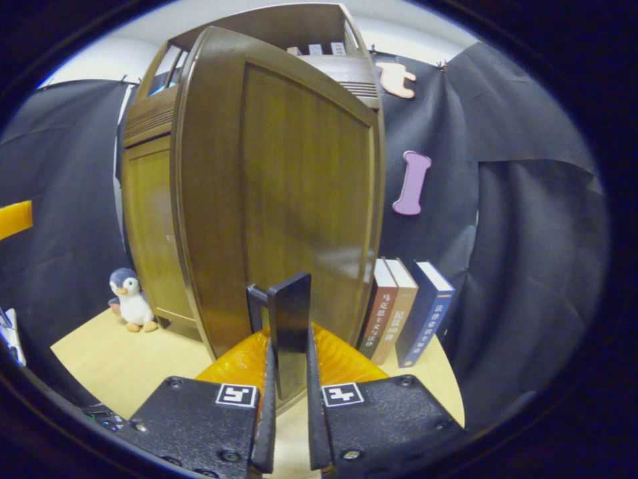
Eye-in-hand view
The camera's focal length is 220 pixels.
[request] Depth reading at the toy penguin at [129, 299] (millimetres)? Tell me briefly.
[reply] It's about 428 millimetres away.
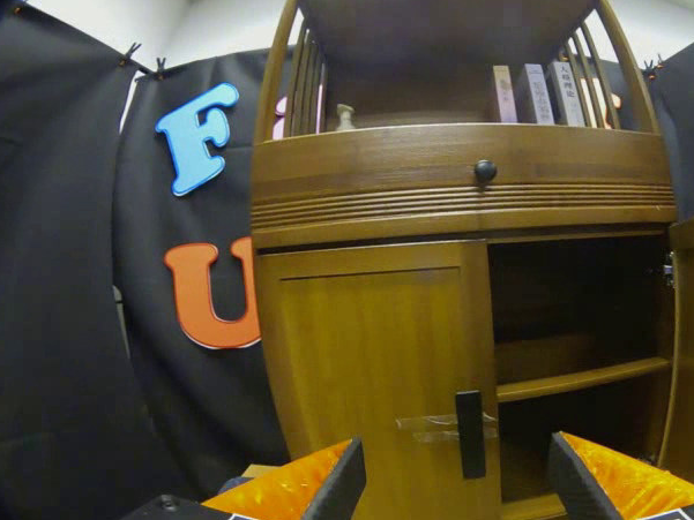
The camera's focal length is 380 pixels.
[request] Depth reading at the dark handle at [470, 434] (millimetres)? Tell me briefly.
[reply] It's about 358 millimetres away.
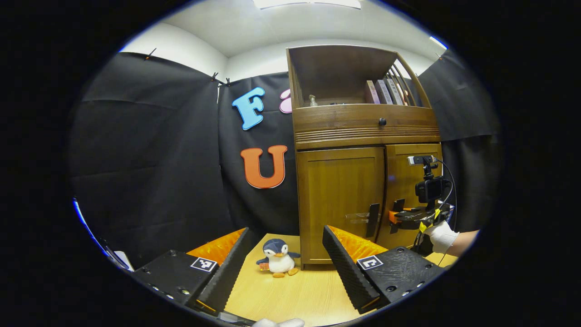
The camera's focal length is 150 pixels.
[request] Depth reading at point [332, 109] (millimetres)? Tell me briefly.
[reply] It's about 398 millimetres away.
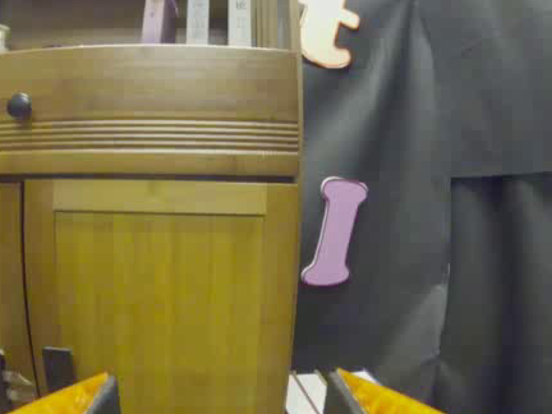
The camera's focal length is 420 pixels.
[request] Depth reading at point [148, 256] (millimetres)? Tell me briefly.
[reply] It's about 373 millimetres away.
